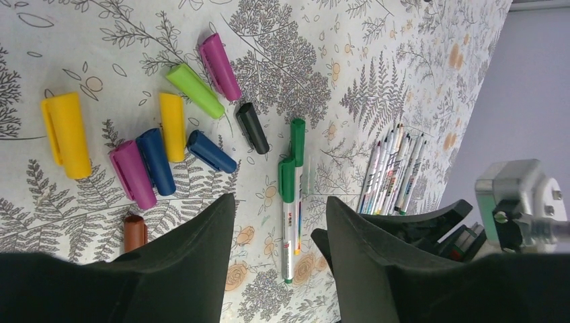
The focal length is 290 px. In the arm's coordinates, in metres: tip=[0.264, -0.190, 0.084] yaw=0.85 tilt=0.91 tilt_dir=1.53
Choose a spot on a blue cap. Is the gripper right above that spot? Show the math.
Blue cap: pixel (149, 140)
Where the gripper would land: (207, 165)
Offset right in the image ≈ -0.037 m
Offset up in the image ≈ 0.025 m
Image right, in the arm's axes = (cos(yaw), sin(yaw)) = (cos(0.85), sin(0.85)) = (0.660, 0.751)
Image up, in the arm's axes = (-sin(yaw), cos(yaw)) = (-0.751, 0.660)
Move = offset right × image right + offset up × image up = -0.037 × (0.660, 0.751) + 0.025 × (-0.751, 0.660) = (-0.043, -0.011) m
Target = tip + move = (0.264, -0.190) + (-0.043, -0.011) = (0.221, -0.201) m
Length of the move = √((-0.043)² + (-0.011)²) = 0.044 m
Lined up (within 0.02 m)? 0.044 ≥ 0.02, so no
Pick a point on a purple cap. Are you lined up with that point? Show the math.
Purple cap: pixel (129, 168)
Where the gripper would land: (207, 165)
Offset right in the image ≈ -0.050 m
Offset up in the image ≈ 0.012 m
Image right, in the arm's axes = (cos(yaw), sin(yaw)) = (cos(0.85), sin(0.85)) = (0.660, 0.751)
Image up, in the arm's axes = (-sin(yaw), cos(yaw)) = (-0.751, 0.660)
Move = offset right × image right + offset up × image up = -0.050 × (0.660, 0.751) + 0.012 × (-0.751, 0.660) = (-0.042, -0.030) m
Target = tip + move = (0.264, -0.190) + (-0.042, -0.030) = (0.222, -0.220) m
Length of the move = √((-0.042)² + (-0.030)²) = 0.052 m
Lined up (within 0.02 m)? 0.052 ≥ 0.02, so no
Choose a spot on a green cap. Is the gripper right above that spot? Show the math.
Green cap: pixel (298, 124)
Where the gripper would land: (207, 165)
Offset right in the image ≈ 0.087 m
Offset up in the image ≈ 0.015 m
Image right, in the arm's axes = (cos(yaw), sin(yaw)) = (cos(0.85), sin(0.85)) = (0.660, 0.751)
Image up, in the arm's axes = (-sin(yaw), cos(yaw)) = (-0.751, 0.660)
Move = offset right × image right + offset up × image up = 0.087 × (0.660, 0.751) + 0.015 × (-0.751, 0.660) = (0.046, 0.075) m
Target = tip + move = (0.264, -0.190) + (0.046, 0.075) = (0.310, -0.115) m
Length of the move = √(0.046² + 0.075²) = 0.088 m
Lined up (within 0.02 m)? 0.088 ≥ 0.02, so no
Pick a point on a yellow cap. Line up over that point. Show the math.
Yellow cap: pixel (62, 105)
Where the gripper would land: (207, 165)
Offset right in the image ≈ -0.073 m
Offset up in the image ≈ 0.048 m
Image right, in the arm's axes = (cos(yaw), sin(yaw)) = (cos(0.85), sin(0.85)) = (0.660, 0.751)
Image up, in the arm's axes = (-sin(yaw), cos(yaw)) = (-0.751, 0.660)
Move = offset right × image right + offset up × image up = -0.073 × (0.660, 0.751) + 0.048 × (-0.751, 0.660) = (-0.084, -0.023) m
Target = tip + move = (0.264, -0.190) + (-0.084, -0.023) = (0.180, -0.213) m
Length of the move = √((-0.084)² + (-0.023)²) = 0.087 m
Already lined up (within 0.02 m)? 0.087 ≥ 0.02, so no
